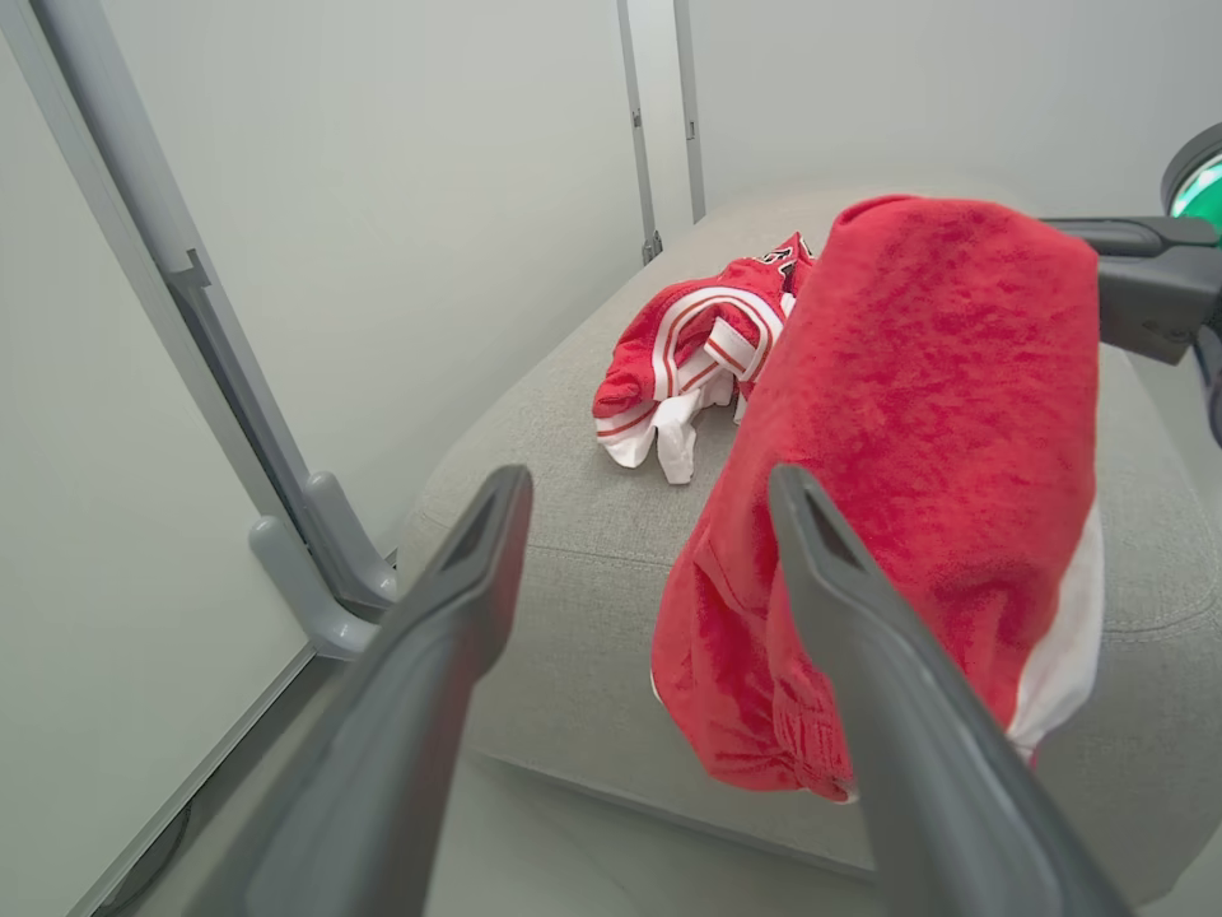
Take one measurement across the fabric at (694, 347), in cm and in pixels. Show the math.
Physical span ≈ 15.3 cm
Edge pixels: (638, 465), (736, 259)
Span in pixels = √((736 − 638)² + (465 − 259)²) = 228 px
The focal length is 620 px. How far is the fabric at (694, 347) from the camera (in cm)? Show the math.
Distance from the camera = focal length × physical span / span in pixels = 620 × 15.3 / 228 = 41.6 cm
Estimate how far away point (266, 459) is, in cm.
63.9
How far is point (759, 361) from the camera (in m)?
0.36
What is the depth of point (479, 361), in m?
0.95
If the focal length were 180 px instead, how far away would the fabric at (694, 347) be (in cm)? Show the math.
Distance from the camera = focal length × physical span / span in pixels = 180 × 15.3 / 228 = 12.1 cm
